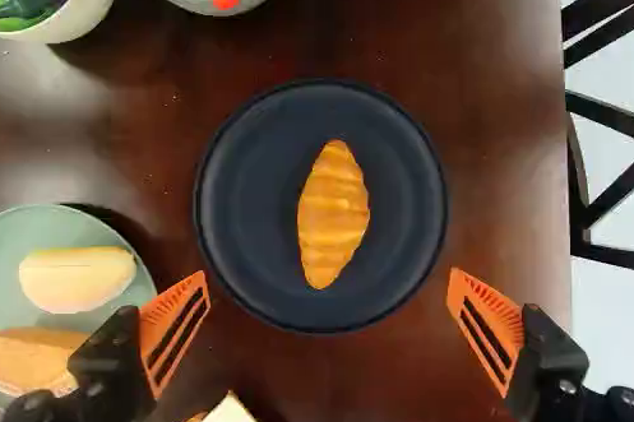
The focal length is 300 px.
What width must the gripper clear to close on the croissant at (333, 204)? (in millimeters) 66 mm
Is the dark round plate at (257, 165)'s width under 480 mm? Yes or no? Yes
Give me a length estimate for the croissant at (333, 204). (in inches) 5.3 in
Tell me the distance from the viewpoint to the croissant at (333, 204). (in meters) 0.272 m
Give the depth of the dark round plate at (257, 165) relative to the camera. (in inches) 12.5 in
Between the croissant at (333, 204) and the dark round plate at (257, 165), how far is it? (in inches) 4.0 in
